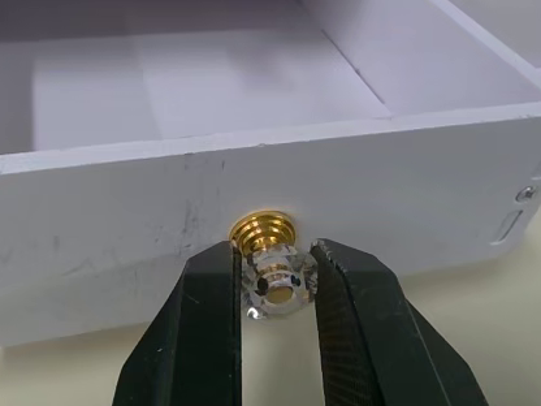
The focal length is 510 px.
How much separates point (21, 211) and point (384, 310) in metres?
0.06

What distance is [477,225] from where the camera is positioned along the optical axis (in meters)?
0.12

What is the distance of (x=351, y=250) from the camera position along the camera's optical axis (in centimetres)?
9.0

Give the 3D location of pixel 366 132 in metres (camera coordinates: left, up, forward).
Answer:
(-0.016, 0.012, 0.091)

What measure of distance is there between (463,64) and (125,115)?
0.10m

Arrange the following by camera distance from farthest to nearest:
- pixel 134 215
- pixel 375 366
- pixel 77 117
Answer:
pixel 77 117, pixel 134 215, pixel 375 366

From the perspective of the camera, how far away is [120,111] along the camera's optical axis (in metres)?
0.16

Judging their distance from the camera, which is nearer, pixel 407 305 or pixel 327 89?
pixel 407 305

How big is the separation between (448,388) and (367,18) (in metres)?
0.14

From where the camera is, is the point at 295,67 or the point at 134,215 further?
the point at 295,67

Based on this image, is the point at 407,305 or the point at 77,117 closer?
the point at 407,305

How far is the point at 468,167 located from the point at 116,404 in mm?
80

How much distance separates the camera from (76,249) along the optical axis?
3.46 inches

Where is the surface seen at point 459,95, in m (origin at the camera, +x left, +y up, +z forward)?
(-0.048, 0.027, 0.136)

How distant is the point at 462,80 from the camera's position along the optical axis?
135 millimetres

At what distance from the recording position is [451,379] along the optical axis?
0.06 m

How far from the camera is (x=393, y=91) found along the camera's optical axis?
167 mm

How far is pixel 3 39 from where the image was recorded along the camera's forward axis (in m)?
0.17

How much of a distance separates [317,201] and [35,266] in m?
0.05

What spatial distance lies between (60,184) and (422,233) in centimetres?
7.6

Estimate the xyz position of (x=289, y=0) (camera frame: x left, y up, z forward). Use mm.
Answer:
(-8, 86, 220)

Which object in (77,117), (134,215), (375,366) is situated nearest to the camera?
(375,366)

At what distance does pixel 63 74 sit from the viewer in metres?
0.16
